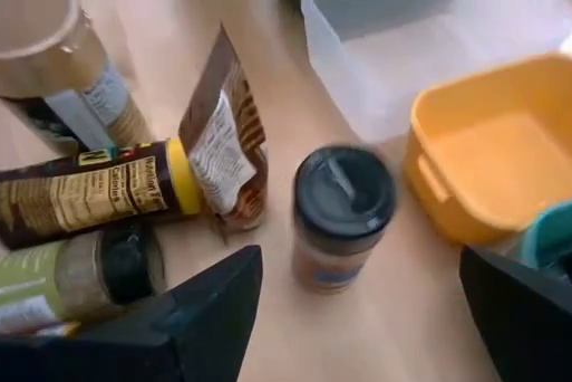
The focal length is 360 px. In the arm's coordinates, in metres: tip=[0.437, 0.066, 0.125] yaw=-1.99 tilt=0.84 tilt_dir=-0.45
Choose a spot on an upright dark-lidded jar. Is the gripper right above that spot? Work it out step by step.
Upright dark-lidded jar: at (340, 218)
Where the gripper would land: (340, 329)
Gap right in the picture ~ -0.006 m
Gap up in the picture ~ 0.026 m
Picture right, in the arm's axes = (cos(yaw), sin(yaw)) = (cos(-1.99), sin(-1.99)) = (-0.407, -0.913)
Picture up, in the arm's axes = (-sin(yaw), cos(yaw)) = (0.913, -0.407)
Move = gap right * picture right + gap up * picture up = -0.006 * (-0.407, -0.913) + 0.026 * (0.913, -0.407) = (0.026, -0.005) m
New position = tip + move = (0.437, 0.066) + (0.026, -0.005) = (0.463, 0.061) m
Distance to move = sqrt(0.026**2 + (-0.005)**2) = 0.026 m
Lined up (within 0.02 m)? 0.026 >= 0.02, so no
